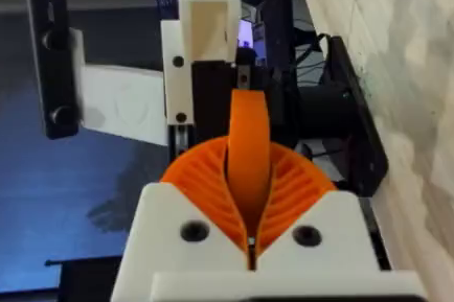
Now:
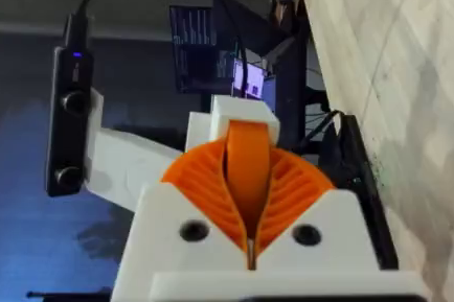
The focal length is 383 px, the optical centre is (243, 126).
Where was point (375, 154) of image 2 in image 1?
[361, 67]
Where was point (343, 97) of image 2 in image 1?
[329, 20]
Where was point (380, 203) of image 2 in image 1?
[369, 113]
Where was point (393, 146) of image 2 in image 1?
[378, 56]
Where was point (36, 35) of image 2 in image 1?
[18, 12]
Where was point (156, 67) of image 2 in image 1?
[144, 34]
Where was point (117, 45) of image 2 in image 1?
[102, 16]
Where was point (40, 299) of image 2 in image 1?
[58, 266]
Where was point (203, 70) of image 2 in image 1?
hidden
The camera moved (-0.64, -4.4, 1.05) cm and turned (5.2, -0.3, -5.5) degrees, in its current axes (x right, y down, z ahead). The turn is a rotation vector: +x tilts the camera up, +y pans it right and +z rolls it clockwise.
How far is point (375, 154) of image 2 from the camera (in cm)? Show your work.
Same point in image 1: (361, 67)
Lens distortion: small
Corrected for the turn = (361, 67) rotated by (-5.2, 0.3, 5.5) degrees = (366, 114)
Shift in y = 114 − 154 = -40 px
Pixels from centre = 114 − 126 = -12 px
Depth = (focal length × move down − pixels from centre × move ahead) / shift = (383 × (-4.4) − (-12) × 1.05) / (-40) = (-1685.2 − (-12.6)) / (-40) = -1672.6 / (-40) = 41.8 cm
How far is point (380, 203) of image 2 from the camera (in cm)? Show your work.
Same point in image 1: (369, 113)
Lens distortion: small
Corrected for the turn = (369, 113) rotated by (-5.2, 0.3, 5.5) degrees = (371, 160)
Shift in y = 160 − 203 = -43 px
Pixels from centre = 160 − 126 = 34 px
Depth = (focal length × move down − pixels from centre × move ahead) / shift = (383 × (-4.4) − 34 × 1.05) / (-43) = (-1685.2 − 35.7) / (-43) = -1720.9 / (-43) = 40.0 cm
